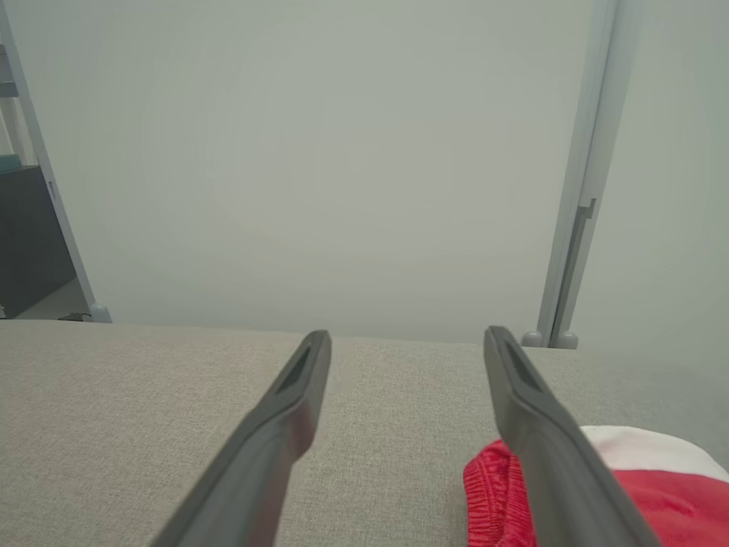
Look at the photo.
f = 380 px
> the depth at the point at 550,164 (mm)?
615mm
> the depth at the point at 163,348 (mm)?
462mm
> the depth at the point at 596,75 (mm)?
556mm
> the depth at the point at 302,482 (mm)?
263mm
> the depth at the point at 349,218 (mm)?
713mm
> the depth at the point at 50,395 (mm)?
378mm
